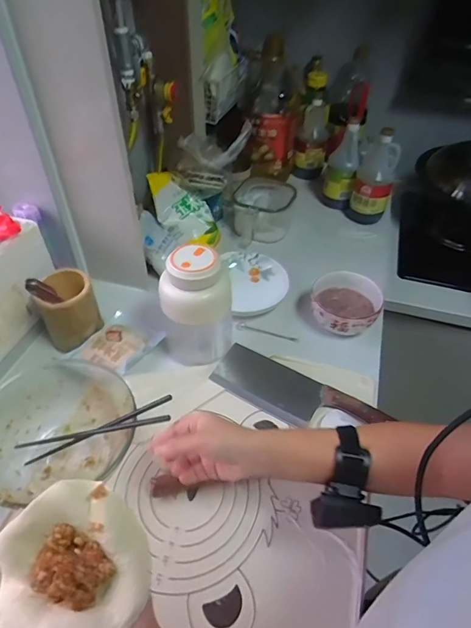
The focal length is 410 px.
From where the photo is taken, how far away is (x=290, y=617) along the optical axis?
0.464 m

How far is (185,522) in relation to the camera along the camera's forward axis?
530mm

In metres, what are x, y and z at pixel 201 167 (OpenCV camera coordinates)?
(-0.074, -0.317, 0.886)

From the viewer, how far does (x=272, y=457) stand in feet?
1.468

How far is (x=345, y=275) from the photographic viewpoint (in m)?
0.785

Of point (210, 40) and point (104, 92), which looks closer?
point (104, 92)

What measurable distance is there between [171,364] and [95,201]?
31.8 cm

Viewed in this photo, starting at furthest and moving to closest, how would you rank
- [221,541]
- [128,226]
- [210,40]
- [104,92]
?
[210,40] > [128,226] > [104,92] > [221,541]

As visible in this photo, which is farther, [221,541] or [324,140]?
[324,140]

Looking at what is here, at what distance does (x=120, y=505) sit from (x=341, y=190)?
3.050 feet

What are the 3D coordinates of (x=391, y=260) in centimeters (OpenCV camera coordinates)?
(38.4, -13.1, 100.8)

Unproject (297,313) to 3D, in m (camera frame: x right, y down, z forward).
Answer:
(0.119, -0.001, 0.787)

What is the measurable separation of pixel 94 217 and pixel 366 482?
616 mm

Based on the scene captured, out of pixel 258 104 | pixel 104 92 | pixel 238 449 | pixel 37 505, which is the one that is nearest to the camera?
pixel 37 505

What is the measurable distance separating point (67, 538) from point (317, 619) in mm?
301

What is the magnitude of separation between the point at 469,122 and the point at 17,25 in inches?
54.28

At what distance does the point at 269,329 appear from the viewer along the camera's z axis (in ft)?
2.499

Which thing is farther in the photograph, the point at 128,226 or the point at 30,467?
the point at 128,226

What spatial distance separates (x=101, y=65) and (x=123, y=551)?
58.7 centimetres

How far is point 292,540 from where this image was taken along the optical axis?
51.9cm

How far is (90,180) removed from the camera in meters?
0.697

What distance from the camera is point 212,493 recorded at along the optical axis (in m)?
0.553

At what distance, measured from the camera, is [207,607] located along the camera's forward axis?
1.538 feet
